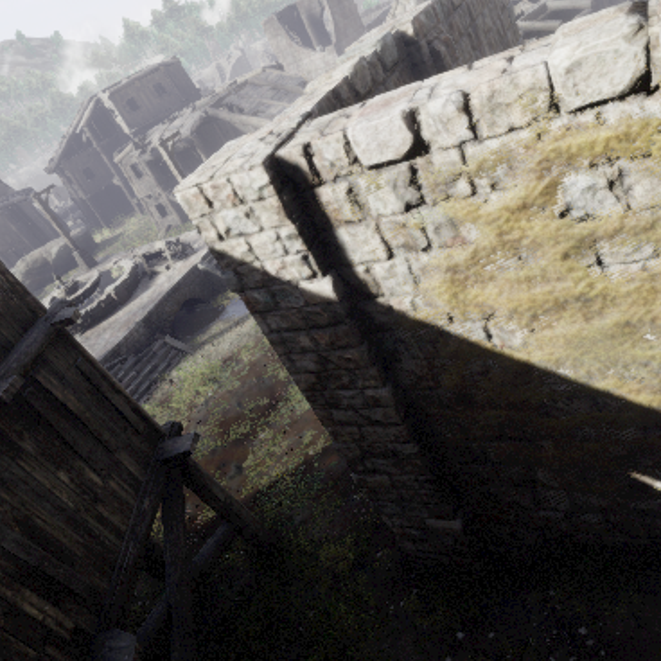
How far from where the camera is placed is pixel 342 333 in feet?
21.7

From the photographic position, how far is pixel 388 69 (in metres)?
8.50

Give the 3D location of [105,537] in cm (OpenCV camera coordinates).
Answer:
(-299, 277, 789)

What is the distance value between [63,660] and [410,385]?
196 inches

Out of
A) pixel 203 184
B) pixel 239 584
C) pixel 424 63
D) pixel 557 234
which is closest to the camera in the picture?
pixel 557 234

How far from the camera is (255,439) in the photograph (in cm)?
1666

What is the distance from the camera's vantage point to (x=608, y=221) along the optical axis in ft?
15.6

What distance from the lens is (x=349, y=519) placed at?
1200 cm

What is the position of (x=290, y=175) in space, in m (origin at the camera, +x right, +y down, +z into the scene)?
(-0.39, -1.57, 5.82)

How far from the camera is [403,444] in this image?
753 cm

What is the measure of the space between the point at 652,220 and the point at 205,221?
438cm

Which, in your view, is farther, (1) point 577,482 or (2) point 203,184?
(1) point 577,482

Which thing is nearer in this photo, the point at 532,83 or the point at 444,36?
the point at 532,83

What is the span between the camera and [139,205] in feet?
154

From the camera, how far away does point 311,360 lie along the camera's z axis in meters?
7.15

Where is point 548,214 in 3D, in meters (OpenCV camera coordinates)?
(1.92, -1.02, 4.92)

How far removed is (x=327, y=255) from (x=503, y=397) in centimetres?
261

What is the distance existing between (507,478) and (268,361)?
494 inches

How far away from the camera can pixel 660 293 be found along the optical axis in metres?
4.97

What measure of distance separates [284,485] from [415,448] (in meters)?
7.41

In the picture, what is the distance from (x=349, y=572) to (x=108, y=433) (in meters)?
5.13

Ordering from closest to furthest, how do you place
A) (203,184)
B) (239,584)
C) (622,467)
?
(203,184) < (622,467) < (239,584)

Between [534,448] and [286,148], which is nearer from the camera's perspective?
[286,148]
